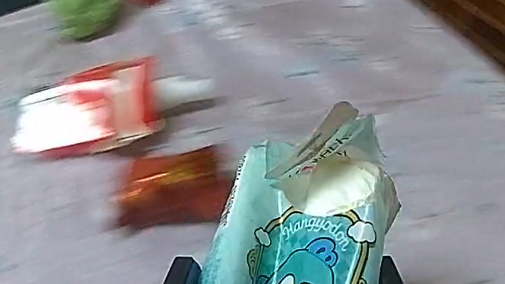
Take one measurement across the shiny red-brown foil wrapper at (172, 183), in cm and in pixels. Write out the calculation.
Real size ≈ 3.7 cm
Edges: (170, 155), (176, 223)
Size in pixels = sqrt((176 - 170)^2 + (223 - 155)^2) = 68 px
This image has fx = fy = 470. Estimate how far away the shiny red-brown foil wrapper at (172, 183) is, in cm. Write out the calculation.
Distance = focal length * real size / size in pixels = 470 * 3.7 / 68 = 25.6 cm
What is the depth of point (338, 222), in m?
0.11
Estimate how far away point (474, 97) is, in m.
0.36
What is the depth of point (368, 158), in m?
0.12
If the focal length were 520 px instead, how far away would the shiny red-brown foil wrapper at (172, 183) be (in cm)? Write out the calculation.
Distance = focal length * real size / size in pixels = 520 * 3.7 / 68 = 28.3 cm
